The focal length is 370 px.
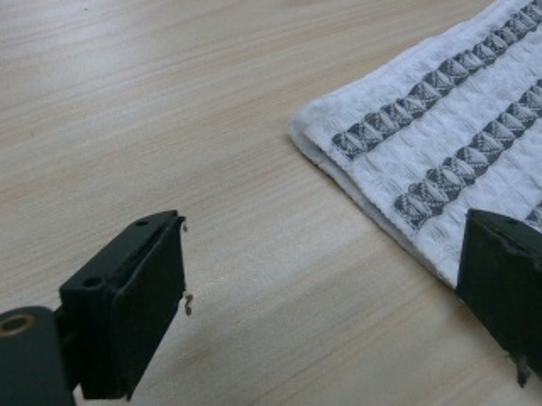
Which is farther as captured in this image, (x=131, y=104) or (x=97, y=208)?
(x=131, y=104)

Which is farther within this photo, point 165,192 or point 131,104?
point 131,104

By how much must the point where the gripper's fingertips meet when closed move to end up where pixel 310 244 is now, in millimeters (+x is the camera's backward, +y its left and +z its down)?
(-18, 2, 7)

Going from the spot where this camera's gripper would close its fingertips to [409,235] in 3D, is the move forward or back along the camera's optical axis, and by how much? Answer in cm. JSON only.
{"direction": "forward", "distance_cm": 2.0}

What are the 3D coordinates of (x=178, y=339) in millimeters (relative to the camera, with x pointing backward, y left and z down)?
(-114, 28, 42)

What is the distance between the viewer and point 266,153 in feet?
0.491

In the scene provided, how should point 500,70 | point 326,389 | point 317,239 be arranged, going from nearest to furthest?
point 326,389 → point 317,239 → point 500,70

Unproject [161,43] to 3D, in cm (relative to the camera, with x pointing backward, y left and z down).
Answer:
(-17.9, 5.2, -7.7)

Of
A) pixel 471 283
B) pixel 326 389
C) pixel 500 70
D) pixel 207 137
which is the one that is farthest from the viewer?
pixel 500 70

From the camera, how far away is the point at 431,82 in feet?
0.570

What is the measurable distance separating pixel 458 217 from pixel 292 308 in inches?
2.91

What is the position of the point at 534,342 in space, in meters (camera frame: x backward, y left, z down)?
(-0.065, -0.049, 0.026)

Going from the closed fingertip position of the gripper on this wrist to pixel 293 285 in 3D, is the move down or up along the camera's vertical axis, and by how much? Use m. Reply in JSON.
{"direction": "down", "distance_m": 0.020}

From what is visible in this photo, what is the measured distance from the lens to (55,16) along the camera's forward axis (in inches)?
7.28

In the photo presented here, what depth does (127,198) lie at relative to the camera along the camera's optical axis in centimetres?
13.7

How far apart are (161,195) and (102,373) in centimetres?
8.0

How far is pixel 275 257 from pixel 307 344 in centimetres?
3.0

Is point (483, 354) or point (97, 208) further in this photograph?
point (97, 208)

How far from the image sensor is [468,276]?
8.6 centimetres

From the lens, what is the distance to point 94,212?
0.440 feet

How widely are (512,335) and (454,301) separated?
0.175ft

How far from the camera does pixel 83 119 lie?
0.154 m

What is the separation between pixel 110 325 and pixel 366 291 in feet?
0.278

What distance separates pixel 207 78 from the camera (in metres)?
0.169

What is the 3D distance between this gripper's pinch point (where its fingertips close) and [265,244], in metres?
0.027

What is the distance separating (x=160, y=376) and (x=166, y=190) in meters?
0.064

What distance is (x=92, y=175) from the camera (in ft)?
0.465
